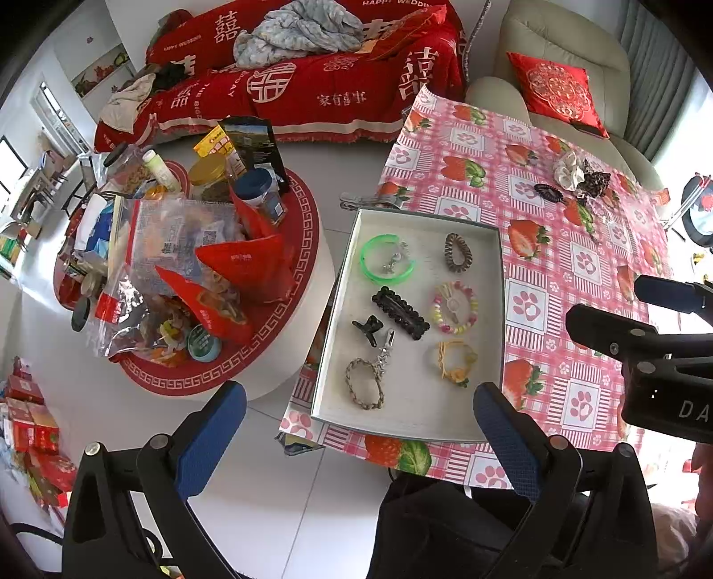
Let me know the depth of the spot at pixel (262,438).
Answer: 80.8 cm.
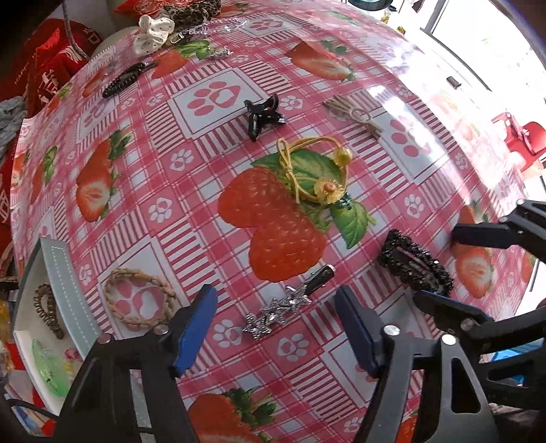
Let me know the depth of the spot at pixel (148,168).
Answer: 13.8 cm.
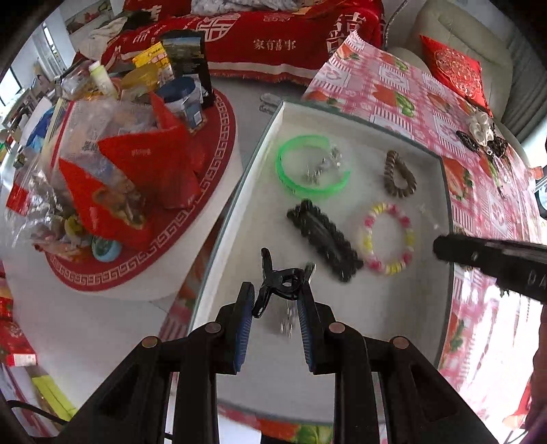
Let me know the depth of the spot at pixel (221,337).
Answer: 7.4 cm.
